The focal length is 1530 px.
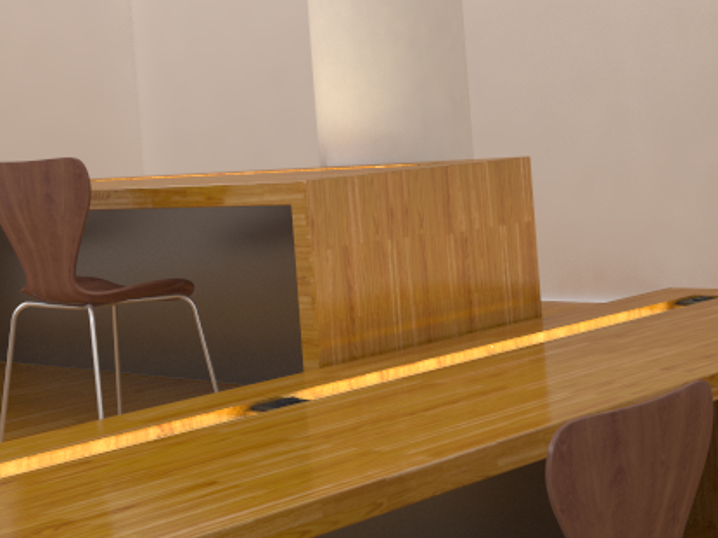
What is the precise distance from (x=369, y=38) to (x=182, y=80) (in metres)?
3.27

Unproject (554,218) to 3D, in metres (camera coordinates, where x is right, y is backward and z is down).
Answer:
(0.73, -5.81, -0.19)

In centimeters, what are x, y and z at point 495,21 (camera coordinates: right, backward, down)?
(53, -588, -95)

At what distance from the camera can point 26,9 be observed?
6.93m

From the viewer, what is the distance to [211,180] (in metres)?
3.58

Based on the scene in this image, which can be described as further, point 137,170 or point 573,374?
point 137,170

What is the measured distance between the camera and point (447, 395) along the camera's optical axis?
2717 mm

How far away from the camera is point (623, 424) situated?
2024mm

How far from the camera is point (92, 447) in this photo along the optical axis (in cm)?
252

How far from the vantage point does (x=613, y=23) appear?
5530 millimetres

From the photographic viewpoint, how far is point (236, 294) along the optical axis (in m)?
4.38

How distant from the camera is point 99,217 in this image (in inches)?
188

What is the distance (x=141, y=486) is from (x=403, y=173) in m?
1.33

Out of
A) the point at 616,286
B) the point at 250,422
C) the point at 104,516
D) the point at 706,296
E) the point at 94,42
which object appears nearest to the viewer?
the point at 104,516

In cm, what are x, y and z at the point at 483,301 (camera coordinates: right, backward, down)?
(28, -353, 7)

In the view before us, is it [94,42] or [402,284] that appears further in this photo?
[94,42]

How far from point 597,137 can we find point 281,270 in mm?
1835

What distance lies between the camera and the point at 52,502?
6.92ft

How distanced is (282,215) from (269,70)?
8.73 ft

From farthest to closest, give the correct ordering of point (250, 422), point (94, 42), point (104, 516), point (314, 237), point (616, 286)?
point (94, 42), point (616, 286), point (314, 237), point (250, 422), point (104, 516)

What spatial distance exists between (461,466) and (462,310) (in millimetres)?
1249

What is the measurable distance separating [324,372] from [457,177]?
65cm
